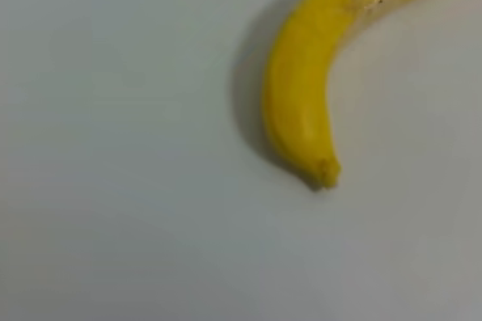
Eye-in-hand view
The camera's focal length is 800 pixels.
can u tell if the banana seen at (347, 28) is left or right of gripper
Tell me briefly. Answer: My answer: right.
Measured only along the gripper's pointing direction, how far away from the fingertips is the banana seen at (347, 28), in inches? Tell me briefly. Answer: Approximately 10.6 in.
